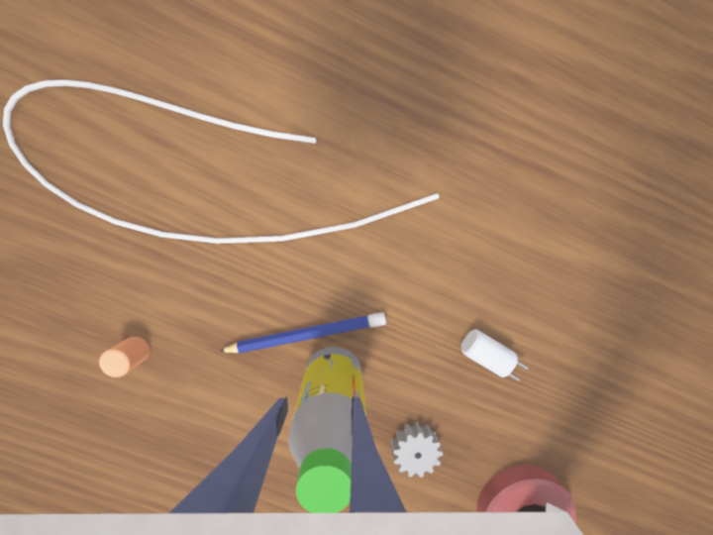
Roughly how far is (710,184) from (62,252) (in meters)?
0.553

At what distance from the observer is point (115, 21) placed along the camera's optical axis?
0.247 metres

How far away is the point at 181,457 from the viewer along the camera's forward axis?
1.013 feet

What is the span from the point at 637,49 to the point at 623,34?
0.017 metres

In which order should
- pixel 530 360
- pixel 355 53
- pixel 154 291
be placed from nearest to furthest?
pixel 355 53 → pixel 154 291 → pixel 530 360

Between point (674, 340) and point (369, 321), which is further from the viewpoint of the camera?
point (674, 340)

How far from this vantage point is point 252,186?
27.0cm

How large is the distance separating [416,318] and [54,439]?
35.0 centimetres

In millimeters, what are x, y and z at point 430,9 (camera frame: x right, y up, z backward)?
(57, 199, -252)

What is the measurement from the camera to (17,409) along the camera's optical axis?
296mm

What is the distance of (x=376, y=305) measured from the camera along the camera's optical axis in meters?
0.290

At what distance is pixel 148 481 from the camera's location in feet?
1.024

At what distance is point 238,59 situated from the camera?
0.254 metres

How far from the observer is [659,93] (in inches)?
10.55

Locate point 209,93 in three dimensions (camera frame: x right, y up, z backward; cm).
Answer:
(-11.5, 13.6, -25.7)

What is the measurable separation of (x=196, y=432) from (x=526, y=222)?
1.158 ft

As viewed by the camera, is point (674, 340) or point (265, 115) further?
point (674, 340)
